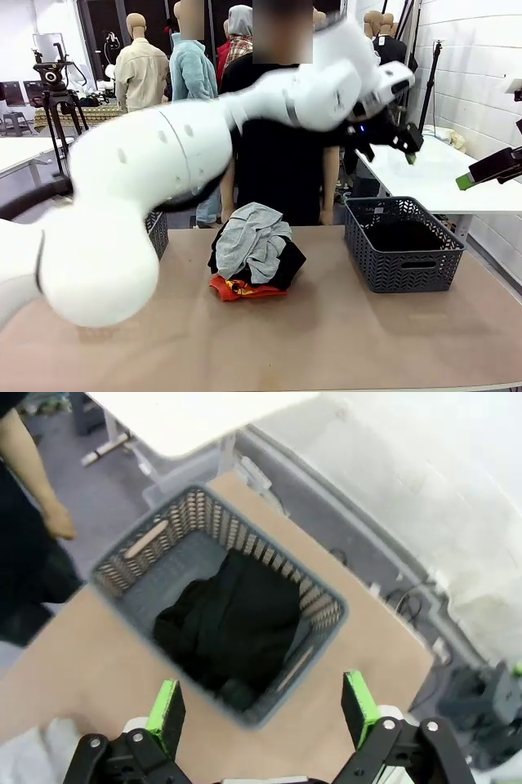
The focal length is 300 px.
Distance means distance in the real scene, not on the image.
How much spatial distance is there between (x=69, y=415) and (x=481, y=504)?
2.739 m

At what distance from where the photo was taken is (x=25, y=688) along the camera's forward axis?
0.384m

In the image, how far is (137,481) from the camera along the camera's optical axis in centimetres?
153.9

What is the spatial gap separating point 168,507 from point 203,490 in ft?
0.192

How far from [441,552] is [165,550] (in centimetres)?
149.1

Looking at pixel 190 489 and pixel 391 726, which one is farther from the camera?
pixel 190 489

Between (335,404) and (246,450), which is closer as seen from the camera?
(335,404)

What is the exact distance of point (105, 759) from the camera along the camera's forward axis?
0.084 metres

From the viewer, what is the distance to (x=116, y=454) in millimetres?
1578

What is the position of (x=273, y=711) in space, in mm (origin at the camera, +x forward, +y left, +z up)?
(334, -17, -146)

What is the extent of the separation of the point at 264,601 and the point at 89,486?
1.611 m

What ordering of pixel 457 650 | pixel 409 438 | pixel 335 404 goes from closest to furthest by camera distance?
pixel 409 438 → pixel 335 404 → pixel 457 650

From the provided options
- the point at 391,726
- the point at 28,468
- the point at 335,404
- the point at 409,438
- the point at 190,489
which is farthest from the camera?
the point at 335,404

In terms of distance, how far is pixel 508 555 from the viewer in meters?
1.069

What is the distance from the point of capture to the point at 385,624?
0.531 metres

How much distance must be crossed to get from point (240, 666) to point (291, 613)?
0.105 metres

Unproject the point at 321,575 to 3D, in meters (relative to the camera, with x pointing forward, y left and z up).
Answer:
(0.540, -0.114, 0.025)

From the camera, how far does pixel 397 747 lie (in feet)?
0.294

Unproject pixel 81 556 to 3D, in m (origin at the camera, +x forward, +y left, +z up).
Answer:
(1.339, 0.927, 0.169)

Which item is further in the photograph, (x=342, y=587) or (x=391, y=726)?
(x=342, y=587)

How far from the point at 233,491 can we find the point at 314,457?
1.272 m

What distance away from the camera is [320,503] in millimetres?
1700

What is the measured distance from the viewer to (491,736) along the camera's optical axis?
48.66 inches
